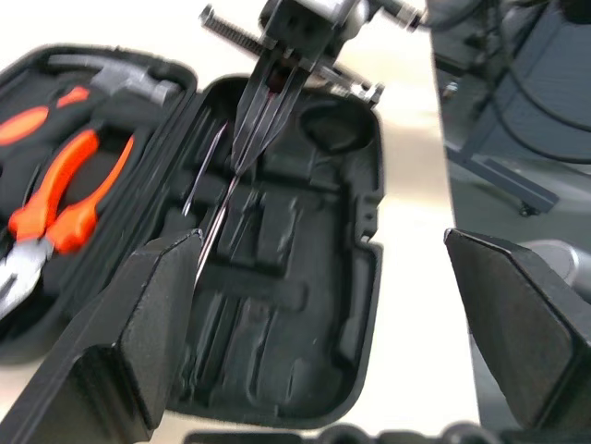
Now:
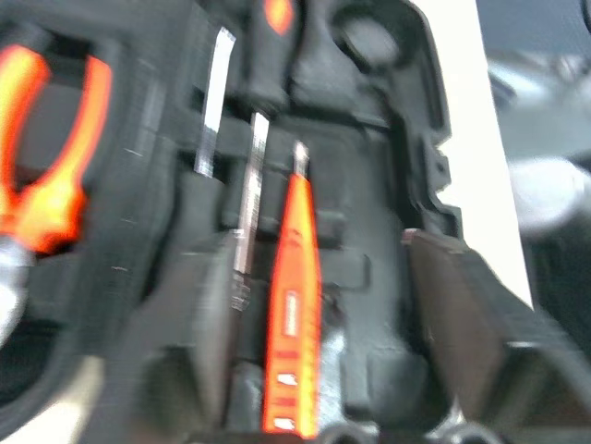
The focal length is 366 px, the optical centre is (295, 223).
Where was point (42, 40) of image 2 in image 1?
[102, 127]
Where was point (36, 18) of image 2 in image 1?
[100, 116]
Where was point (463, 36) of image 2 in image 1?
[423, 132]
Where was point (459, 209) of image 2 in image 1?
[380, 247]
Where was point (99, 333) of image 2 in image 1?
[81, 303]
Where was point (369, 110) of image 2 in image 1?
[324, 179]
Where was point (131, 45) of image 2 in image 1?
[154, 132]
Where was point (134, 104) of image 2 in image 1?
[146, 165]
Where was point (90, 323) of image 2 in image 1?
[78, 296]
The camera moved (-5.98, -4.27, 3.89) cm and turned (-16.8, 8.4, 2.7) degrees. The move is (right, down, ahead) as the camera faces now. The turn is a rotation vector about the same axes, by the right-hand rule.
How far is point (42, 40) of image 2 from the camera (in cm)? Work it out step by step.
Match in image 1: (102, 127)
Lens distortion: small
Without the rotation = (102, 127) rotated by (16.8, -8.4, -2.7) degrees = (-16, -6)
Parallax in x = -16 − 42 = -58 px
Pixels from centre = -16 − 295 = -311 px
Depth = (focal length × move right − pixels from centre × move ahead) ÷ parallax = (366 × (-5.98) − (-311) × 3.89) ÷ (-58) = (-2188.68 − (-1209.79)) ÷ (-58) = -978.89 ÷ (-58) = 16.9 cm
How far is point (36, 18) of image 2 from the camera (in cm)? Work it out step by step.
Match in image 1: (100, 116)
Lens distortion: small
Without the rotation = (100, 116) rotated by (16.8, -8.4, -2.7) degrees = (-23, -22)
Parallax in x = -23 − 36 = -59 px
Pixels from centre = -23 − 295 = -318 px
Depth = (focal length × move right − pixels from centre × move ahead) ÷ parallax = (366 × (-5.98) − (-318) × 3.89) ÷ (-59) = (-2188.68 − (-1237.02)) ÷ (-59) = -951.66 ÷ (-59) = 16.1 cm
